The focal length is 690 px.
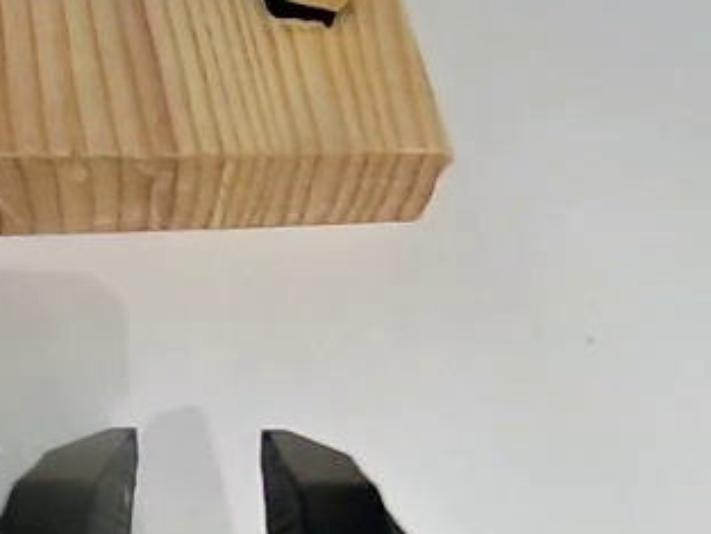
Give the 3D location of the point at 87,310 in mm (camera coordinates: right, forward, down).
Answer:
(-52, 130, 8)

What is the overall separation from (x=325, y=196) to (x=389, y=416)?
1.92 inches

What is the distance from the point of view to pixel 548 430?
5.84 inches

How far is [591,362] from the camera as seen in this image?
0.525 ft

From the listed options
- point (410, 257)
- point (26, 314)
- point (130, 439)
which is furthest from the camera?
point (410, 257)

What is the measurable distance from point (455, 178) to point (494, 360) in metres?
0.045

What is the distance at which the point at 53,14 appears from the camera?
14.1 cm

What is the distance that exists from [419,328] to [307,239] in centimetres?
3.1

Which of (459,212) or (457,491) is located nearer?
(457,491)

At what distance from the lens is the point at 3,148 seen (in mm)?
122

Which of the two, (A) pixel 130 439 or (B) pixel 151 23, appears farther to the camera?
(B) pixel 151 23

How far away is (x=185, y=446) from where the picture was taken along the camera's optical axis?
12.2cm

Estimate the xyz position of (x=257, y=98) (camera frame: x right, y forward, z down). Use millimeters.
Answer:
(-20, 147, -33)

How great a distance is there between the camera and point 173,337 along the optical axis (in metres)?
0.133

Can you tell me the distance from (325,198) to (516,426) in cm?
6.2

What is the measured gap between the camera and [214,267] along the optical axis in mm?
144

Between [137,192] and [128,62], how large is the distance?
2.6cm

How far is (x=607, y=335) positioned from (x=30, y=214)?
12.6 cm

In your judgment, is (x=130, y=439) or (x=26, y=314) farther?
(x=26, y=314)

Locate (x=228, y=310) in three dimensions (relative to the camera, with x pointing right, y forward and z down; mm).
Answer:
(-26, 139, 8)

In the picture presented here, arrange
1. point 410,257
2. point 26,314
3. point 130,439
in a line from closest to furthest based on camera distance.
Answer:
1. point 130,439
2. point 26,314
3. point 410,257

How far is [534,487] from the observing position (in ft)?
0.462

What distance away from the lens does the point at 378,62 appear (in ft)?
0.534
